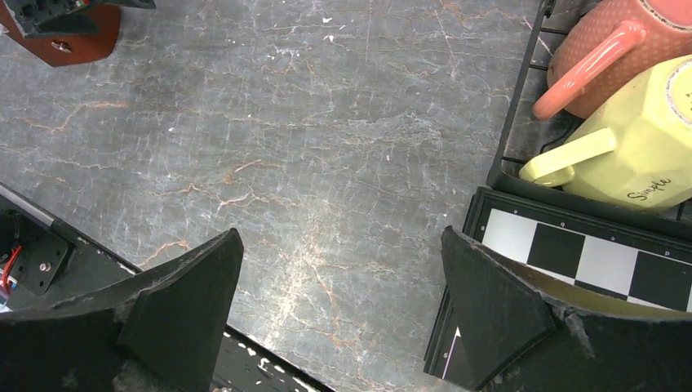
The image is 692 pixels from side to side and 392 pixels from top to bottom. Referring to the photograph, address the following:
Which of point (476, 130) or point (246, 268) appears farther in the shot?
point (246, 268)

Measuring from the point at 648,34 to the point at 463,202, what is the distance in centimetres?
17.4

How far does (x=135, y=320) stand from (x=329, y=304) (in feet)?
0.929

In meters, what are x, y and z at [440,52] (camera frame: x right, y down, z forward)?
(0.100, -0.151, 0.366)

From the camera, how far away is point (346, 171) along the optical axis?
0.366 m

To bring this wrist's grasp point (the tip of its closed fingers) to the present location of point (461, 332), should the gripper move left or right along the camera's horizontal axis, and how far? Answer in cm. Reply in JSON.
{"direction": "right", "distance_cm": 4.3}

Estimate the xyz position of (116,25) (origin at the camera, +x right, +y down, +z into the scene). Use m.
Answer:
(-0.309, -0.233, 0.474)

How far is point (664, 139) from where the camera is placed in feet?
0.620

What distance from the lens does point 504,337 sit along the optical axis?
90mm

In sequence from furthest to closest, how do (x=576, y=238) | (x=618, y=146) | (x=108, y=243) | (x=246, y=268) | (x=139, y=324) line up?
(x=108, y=243) > (x=246, y=268) > (x=576, y=238) > (x=618, y=146) > (x=139, y=324)

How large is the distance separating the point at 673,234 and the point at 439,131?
7.77 inches

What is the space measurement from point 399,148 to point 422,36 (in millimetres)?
126

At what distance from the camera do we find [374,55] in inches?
15.07

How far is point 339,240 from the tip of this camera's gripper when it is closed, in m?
0.206

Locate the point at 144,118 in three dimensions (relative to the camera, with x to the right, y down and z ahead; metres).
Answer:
(-0.251, -0.099, 0.440)

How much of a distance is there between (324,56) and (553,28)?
0.233 metres

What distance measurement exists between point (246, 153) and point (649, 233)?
1.223 feet

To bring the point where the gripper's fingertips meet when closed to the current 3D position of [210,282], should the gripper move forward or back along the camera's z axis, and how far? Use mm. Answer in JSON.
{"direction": "back", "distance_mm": 36}

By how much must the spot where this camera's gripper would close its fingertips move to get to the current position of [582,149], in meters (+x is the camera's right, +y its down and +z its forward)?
(0.155, -0.047, 0.076)

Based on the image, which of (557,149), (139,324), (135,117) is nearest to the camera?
(139,324)

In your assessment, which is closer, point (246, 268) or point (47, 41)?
point (246, 268)

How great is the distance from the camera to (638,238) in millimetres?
263

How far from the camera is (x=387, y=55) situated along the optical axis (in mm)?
379

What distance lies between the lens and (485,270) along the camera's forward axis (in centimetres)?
10.2

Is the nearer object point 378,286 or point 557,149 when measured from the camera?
point 557,149

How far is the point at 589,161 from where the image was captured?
23.8 centimetres

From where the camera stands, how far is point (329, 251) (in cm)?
35.4
